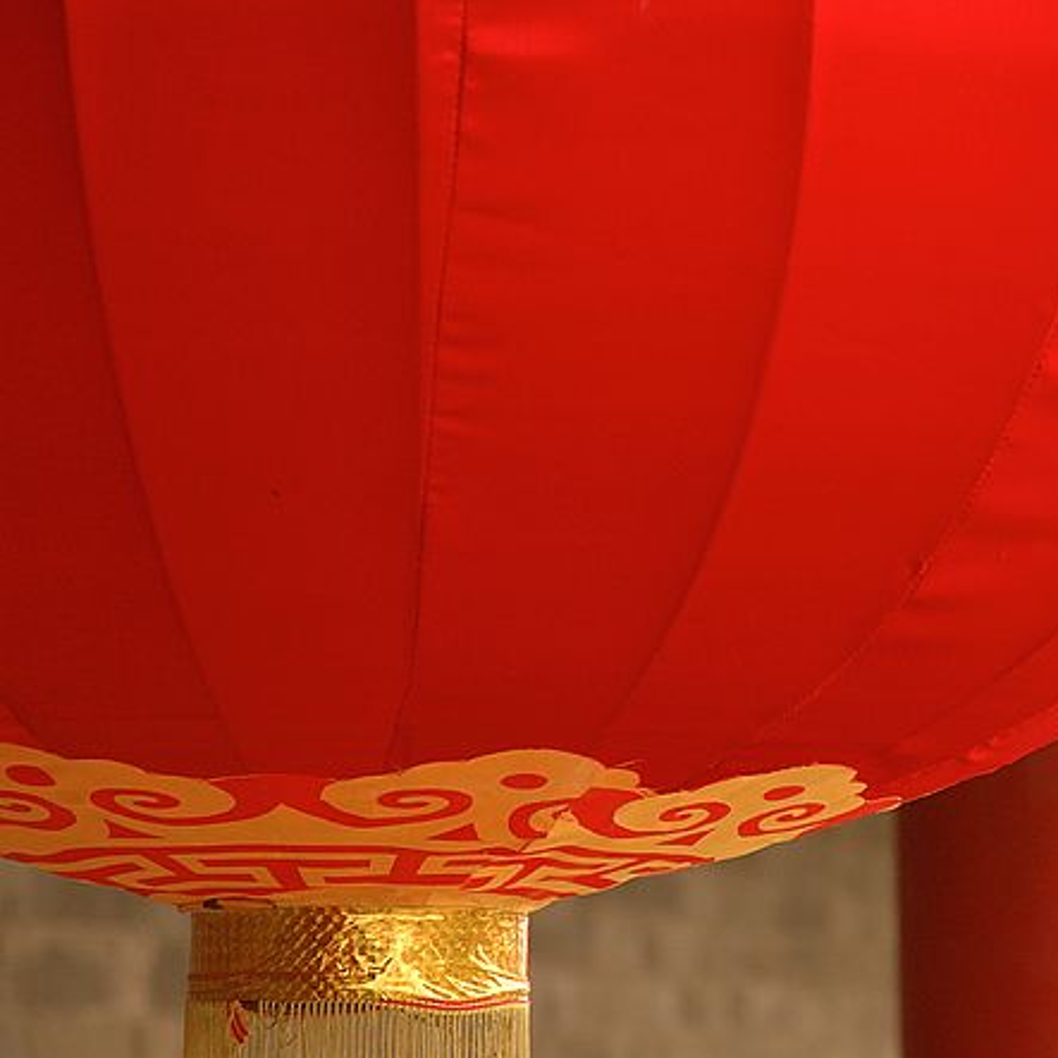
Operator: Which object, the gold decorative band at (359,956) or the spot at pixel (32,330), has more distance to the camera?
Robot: The gold decorative band at (359,956)
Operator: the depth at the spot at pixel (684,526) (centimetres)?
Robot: Approximately 356 cm
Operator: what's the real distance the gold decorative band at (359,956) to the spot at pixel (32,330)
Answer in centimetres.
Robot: Approximately 79 cm
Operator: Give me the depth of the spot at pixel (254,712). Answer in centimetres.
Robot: Approximately 365 cm
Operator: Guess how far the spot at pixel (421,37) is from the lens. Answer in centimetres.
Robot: Approximately 341 cm
